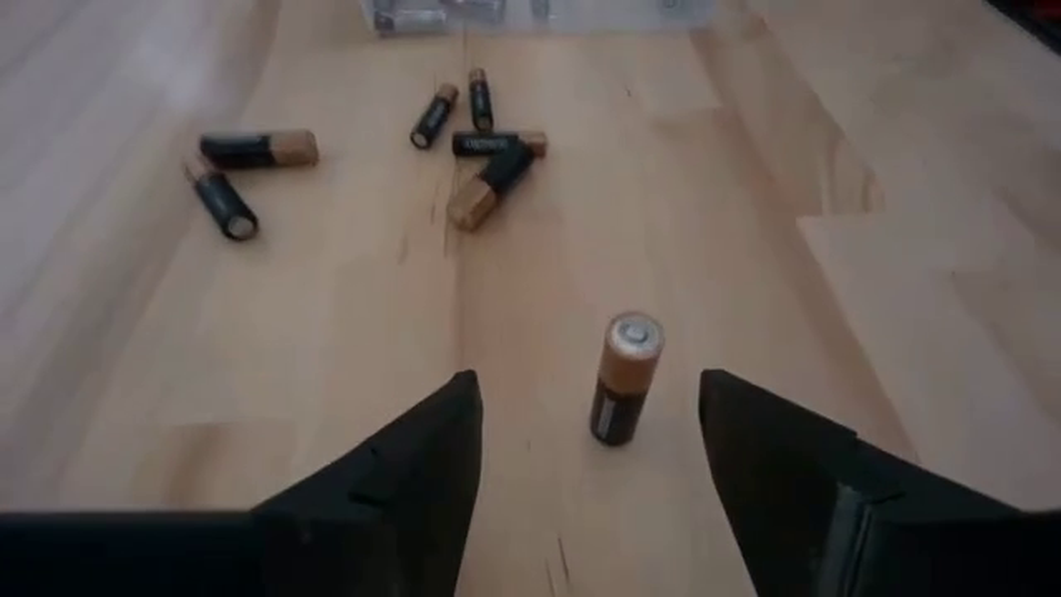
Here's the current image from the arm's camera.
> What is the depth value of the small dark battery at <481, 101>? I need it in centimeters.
25.9 cm
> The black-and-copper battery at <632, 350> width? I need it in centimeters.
1.3 cm
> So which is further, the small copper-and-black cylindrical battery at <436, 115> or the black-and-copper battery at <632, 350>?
the small copper-and-black cylindrical battery
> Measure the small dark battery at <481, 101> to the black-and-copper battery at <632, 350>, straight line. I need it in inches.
7.1 in
